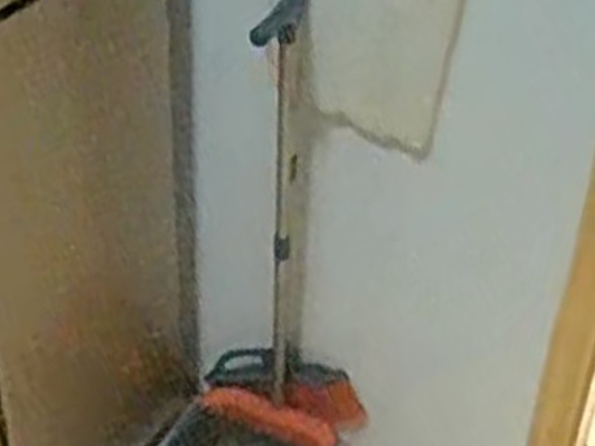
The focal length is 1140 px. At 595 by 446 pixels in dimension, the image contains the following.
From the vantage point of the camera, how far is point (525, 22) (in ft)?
4.36

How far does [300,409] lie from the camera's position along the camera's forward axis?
1762mm

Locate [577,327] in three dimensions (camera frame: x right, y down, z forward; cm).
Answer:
(35.2, 13.1, 142.4)

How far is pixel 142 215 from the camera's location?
155.1 cm

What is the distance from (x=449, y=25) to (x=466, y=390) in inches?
24.35

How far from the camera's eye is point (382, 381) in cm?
173.2

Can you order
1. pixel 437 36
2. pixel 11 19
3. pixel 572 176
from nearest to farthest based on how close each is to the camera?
1. pixel 11 19
2. pixel 437 36
3. pixel 572 176

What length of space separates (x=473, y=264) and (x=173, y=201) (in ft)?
1.41

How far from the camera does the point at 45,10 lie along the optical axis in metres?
1.17

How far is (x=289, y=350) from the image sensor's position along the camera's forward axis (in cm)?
172.0

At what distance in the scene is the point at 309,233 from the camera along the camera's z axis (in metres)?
1.59

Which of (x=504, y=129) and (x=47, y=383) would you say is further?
(x=47, y=383)

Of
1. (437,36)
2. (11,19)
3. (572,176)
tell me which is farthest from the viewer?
(572,176)

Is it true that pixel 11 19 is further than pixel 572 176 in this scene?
No

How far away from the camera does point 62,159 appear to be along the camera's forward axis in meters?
1.43

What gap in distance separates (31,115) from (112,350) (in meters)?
0.45

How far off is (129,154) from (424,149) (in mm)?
377

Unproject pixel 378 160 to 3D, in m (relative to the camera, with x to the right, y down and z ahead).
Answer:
(0.105, -0.081, 1.487)

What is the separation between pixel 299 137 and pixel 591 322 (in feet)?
1.44

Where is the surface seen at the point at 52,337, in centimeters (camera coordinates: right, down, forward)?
(-34.3, 16.1, 161.1)

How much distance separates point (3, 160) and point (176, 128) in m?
0.22

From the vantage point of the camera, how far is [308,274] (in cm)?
162.6

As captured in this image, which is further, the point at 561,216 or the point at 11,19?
the point at 561,216
